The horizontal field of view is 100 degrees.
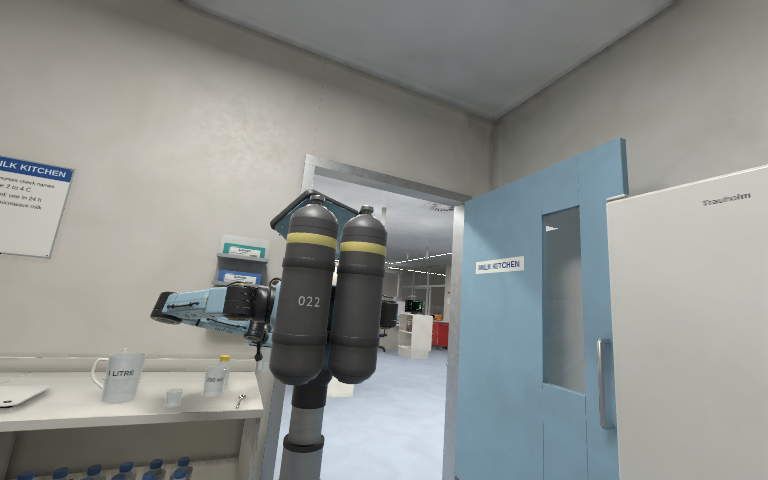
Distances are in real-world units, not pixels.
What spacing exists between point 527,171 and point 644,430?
1.77 m

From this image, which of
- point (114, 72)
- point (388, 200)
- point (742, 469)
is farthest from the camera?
point (388, 200)

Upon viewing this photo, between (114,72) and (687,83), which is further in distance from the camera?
(114,72)

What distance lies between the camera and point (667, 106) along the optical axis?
1573mm

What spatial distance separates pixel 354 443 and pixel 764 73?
3604mm

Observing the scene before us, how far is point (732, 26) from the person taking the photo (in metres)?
1.39

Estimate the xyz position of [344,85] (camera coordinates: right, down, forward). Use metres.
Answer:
(-0.269, -1.052, 2.213)

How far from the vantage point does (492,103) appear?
8.255 ft

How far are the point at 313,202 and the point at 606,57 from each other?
2.02 m

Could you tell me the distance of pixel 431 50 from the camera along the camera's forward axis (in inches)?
80.70

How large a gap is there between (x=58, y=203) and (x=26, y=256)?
26.2 centimetres

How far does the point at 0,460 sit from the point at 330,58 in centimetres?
253.9

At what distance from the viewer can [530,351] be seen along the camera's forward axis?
5.513ft

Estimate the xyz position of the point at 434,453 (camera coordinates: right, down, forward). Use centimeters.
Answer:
(46.6, 197.2, 300.1)

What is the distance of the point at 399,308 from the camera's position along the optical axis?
11.70 m

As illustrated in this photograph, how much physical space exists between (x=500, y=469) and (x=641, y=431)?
108.7 cm

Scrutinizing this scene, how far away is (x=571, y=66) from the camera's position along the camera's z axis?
2081 millimetres

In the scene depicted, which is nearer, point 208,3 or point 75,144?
point 75,144

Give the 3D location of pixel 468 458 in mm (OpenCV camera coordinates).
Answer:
(516, 1335, 1985)

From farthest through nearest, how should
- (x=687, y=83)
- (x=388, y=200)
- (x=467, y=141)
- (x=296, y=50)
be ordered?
1. (x=388, y=200)
2. (x=467, y=141)
3. (x=296, y=50)
4. (x=687, y=83)

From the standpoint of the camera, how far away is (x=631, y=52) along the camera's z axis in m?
1.77

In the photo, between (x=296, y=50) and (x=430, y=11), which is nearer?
(x=430, y=11)

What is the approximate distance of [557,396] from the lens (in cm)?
150.3
